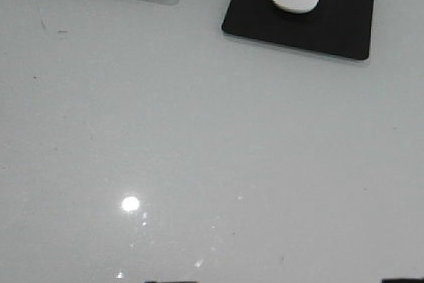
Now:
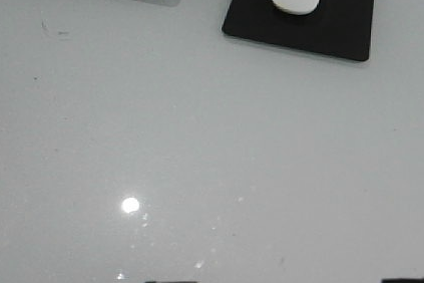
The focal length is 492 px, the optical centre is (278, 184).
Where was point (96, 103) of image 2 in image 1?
[96, 102]
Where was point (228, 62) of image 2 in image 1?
[227, 61]
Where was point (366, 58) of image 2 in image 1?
[366, 57]
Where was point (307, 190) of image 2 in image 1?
[307, 189]
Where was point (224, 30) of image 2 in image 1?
[223, 29]
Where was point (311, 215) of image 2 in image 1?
[311, 214]
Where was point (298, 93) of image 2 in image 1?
[298, 92]
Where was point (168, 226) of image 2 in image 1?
[168, 225]
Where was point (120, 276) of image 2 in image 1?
[120, 275]
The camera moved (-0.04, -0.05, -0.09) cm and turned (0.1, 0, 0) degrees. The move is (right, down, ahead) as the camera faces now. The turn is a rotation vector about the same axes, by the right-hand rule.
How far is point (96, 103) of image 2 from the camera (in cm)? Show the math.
Same point in image 1: (96, 102)
Lens distortion: small
Corrected for the turn = (96, 102) rotated by (-0.1, 0, 0) degrees = (96, 103)
Shift in x = 96 - 96 = 0 px, too small to triangulate
Depth ≈ 46.0 cm
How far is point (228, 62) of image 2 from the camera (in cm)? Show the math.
Same point in image 1: (227, 61)
Lens distortion: small
Corrected for the turn = (227, 61) rotated by (-0.1, 0, 0) degrees = (227, 62)
Shift in x = 227 - 228 = -1 px, too small to triangulate
Depth ≈ 51.4 cm
